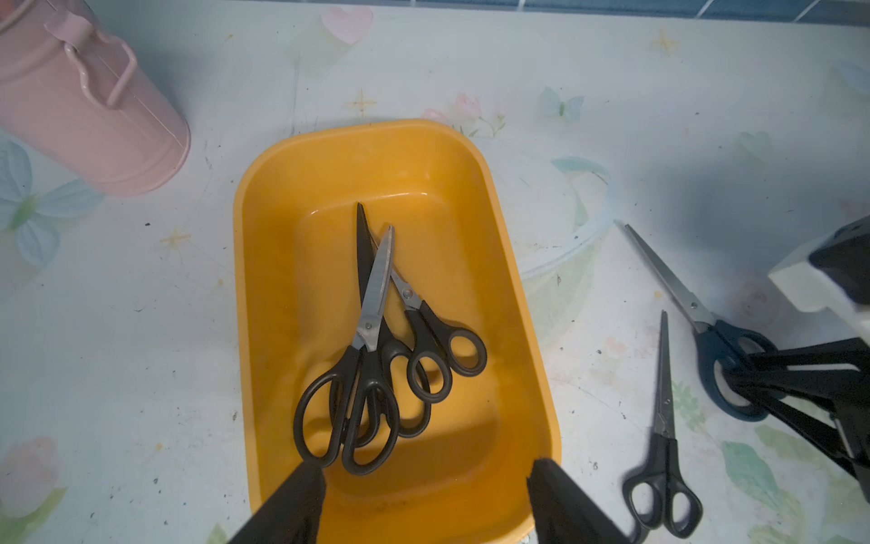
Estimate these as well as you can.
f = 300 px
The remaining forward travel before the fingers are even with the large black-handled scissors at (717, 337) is 13.4 centimetres.
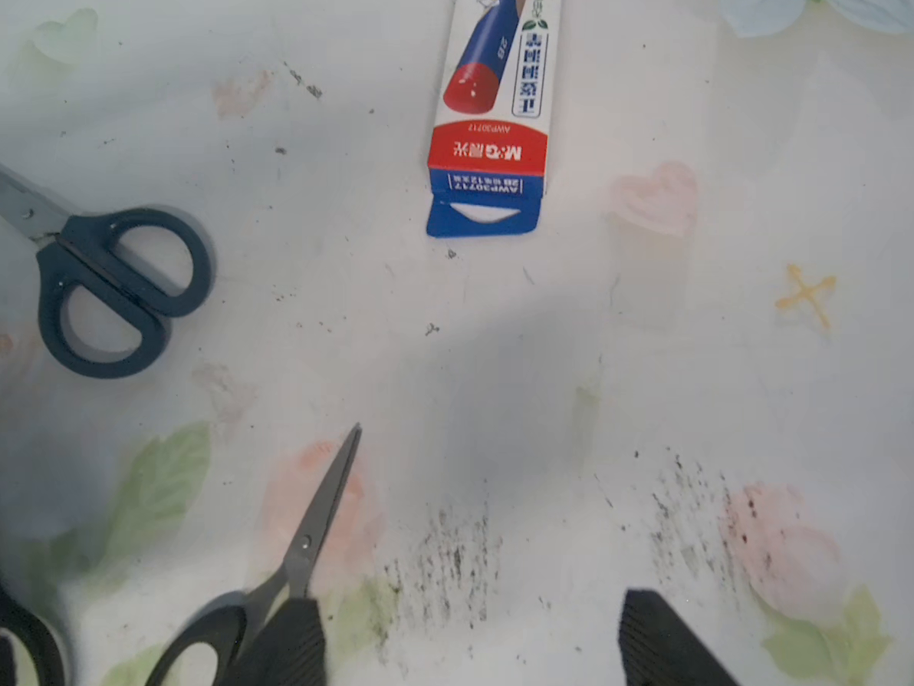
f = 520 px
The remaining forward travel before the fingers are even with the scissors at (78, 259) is 13.7 centimetres.
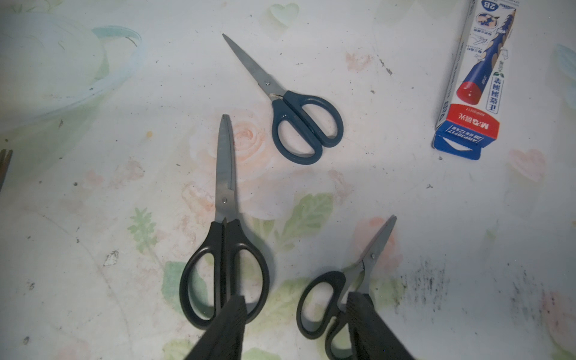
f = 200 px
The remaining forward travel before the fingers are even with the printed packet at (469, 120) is 13.3 centimetres.
